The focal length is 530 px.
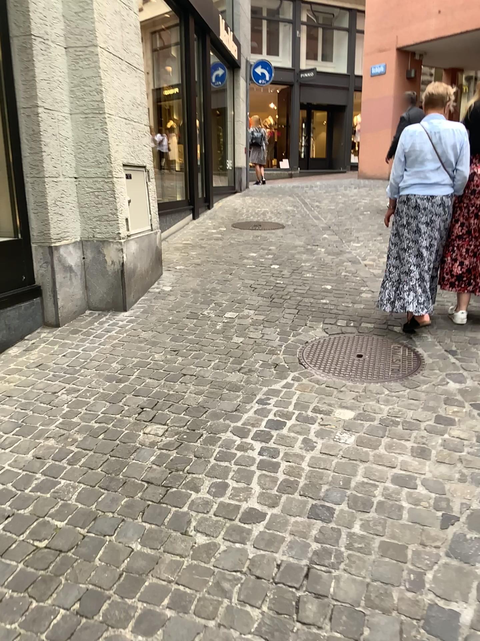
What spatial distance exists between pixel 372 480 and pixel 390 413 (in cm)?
54

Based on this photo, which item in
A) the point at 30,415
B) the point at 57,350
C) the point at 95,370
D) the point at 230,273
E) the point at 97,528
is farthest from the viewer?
the point at 230,273

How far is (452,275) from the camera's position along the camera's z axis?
3623 mm

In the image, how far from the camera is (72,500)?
6.69ft

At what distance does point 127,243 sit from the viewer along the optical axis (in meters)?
4.18

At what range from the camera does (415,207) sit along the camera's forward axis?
337 cm

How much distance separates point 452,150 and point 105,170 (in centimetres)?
240

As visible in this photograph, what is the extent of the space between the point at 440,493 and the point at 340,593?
0.63 metres

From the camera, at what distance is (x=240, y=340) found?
3.45 metres

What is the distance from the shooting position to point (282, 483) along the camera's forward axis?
2098 mm

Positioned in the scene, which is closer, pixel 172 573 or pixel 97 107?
pixel 172 573

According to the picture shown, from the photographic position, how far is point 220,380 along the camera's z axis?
2.94m

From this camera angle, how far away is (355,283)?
15.2ft

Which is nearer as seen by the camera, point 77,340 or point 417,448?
point 417,448

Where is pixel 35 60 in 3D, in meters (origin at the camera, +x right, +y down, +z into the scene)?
(-1.30, -1.61, 3.40)

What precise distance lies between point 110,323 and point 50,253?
2.08ft

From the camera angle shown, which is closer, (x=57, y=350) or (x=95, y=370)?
(x=95, y=370)

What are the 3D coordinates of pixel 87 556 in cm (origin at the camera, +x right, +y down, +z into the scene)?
(-50, 81, 177)

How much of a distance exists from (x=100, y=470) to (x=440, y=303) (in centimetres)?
270

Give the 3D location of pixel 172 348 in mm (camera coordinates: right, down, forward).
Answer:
(-422, 219, 3379)

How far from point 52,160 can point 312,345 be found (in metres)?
2.13

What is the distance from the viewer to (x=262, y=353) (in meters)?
3.27

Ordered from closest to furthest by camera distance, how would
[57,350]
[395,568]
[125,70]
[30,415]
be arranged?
1. [395,568]
2. [30,415]
3. [57,350]
4. [125,70]
